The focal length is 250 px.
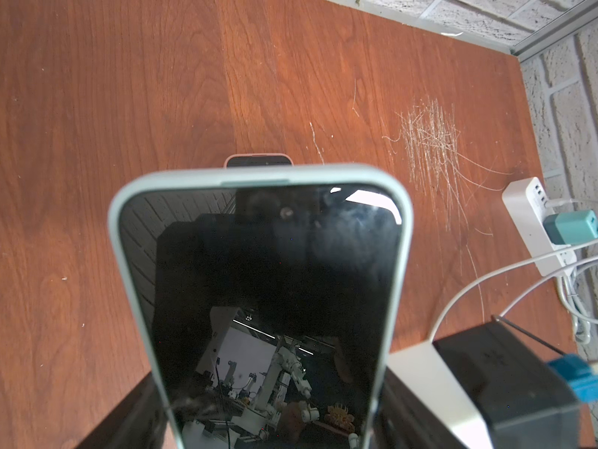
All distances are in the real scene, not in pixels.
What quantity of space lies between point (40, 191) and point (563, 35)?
807 millimetres

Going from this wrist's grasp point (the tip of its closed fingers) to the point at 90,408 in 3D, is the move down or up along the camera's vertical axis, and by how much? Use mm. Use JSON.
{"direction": "down", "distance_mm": 77}

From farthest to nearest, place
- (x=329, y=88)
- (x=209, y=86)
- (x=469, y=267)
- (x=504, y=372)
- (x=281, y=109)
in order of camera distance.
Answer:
(x=469, y=267)
(x=329, y=88)
(x=281, y=109)
(x=209, y=86)
(x=504, y=372)

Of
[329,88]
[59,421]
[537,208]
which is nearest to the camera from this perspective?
[59,421]

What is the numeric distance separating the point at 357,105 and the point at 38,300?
0.369m

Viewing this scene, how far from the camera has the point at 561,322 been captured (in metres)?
0.490

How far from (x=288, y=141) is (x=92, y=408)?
28.1 cm

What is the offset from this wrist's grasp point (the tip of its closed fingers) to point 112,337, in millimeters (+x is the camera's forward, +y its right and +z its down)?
(88, -137, 31)

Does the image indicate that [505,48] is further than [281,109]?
Yes

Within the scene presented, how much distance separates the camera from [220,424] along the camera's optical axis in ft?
0.284

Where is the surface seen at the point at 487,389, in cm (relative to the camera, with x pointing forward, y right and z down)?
(9.1, 6.2, 5.2)

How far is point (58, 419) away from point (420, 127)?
1.592 feet

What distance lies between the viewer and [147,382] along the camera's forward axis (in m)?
0.075

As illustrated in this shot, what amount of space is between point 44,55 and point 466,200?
1.697 feet

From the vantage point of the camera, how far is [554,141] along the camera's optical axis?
1.858ft

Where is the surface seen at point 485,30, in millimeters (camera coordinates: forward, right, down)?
(503, 333, -329)

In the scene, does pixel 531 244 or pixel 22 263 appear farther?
pixel 531 244

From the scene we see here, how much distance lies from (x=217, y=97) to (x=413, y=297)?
318 mm

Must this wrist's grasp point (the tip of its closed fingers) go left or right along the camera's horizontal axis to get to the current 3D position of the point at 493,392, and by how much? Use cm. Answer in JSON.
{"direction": "right", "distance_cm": 7.4}

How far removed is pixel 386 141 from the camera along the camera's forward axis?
348mm

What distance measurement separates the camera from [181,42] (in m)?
0.237

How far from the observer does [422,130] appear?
1.260 feet

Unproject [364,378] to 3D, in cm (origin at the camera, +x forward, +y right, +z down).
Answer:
(8.6, 2.1, 4.8)

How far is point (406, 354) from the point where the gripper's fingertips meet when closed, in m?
0.055

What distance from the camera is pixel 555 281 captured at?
495 millimetres

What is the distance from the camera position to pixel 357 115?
331 millimetres

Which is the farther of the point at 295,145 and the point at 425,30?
the point at 425,30
